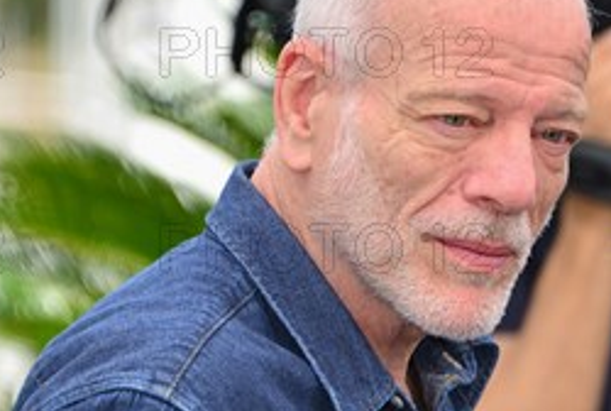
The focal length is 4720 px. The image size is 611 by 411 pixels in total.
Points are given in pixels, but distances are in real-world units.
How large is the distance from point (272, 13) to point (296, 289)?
232cm

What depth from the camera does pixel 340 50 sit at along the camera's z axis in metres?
4.27

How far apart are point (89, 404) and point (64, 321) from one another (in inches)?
183

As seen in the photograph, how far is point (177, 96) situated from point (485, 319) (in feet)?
15.1

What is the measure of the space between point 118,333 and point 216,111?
507 centimetres

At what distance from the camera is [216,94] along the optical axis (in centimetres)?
881

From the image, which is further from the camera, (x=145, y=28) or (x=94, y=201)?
(x=145, y=28)

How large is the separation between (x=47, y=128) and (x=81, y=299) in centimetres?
105

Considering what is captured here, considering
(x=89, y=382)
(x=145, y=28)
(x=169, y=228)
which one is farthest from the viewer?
(x=145, y=28)

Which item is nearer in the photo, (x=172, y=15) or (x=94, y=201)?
(x=94, y=201)

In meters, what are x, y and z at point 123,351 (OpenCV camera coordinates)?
(-0.15, 0.12, 3.78)

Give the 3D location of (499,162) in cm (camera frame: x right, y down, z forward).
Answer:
(18, -4, 428)

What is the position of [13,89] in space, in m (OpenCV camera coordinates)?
(-2.89, -1.15, 46.79)

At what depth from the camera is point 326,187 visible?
4.24 meters

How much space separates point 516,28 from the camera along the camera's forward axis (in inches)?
168

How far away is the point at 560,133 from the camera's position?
174 inches

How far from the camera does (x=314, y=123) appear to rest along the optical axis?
4316 mm

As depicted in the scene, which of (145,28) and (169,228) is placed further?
(145,28)

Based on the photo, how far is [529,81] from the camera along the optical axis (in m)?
4.27

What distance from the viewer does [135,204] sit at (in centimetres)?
848

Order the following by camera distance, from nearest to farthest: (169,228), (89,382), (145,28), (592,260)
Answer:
(89,382) < (592,260) < (169,228) < (145,28)

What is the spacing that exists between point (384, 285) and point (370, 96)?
175 millimetres

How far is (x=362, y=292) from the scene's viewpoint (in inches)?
167
